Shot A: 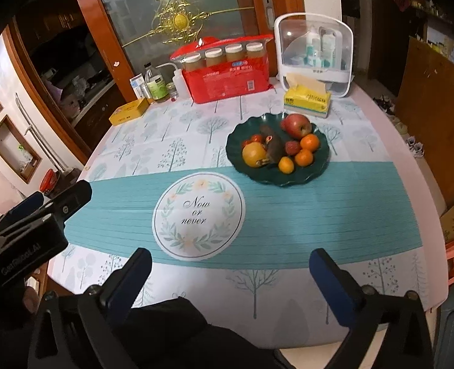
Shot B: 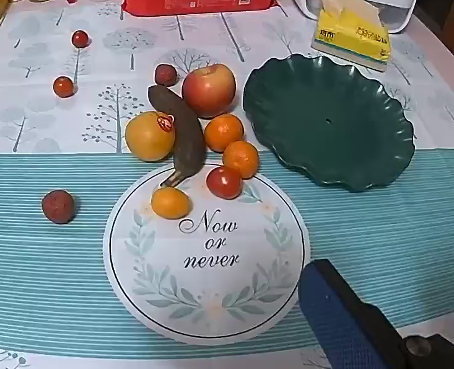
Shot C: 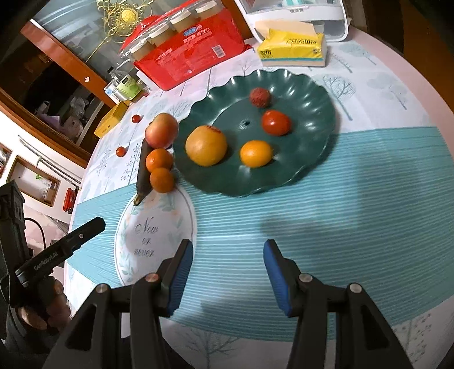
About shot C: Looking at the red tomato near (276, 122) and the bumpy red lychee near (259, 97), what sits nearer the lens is the red tomato.
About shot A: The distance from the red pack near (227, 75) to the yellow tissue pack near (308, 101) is 276 mm.
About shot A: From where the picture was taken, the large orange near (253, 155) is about 381 mm away.
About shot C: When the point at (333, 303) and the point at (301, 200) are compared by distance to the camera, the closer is the point at (333, 303).
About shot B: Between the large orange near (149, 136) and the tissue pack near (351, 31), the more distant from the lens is the tissue pack.
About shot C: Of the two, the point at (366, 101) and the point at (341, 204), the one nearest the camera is the point at (341, 204).
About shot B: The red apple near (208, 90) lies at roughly 440 mm from the camera.
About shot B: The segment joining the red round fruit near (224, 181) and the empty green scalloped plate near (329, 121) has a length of 195 mm.
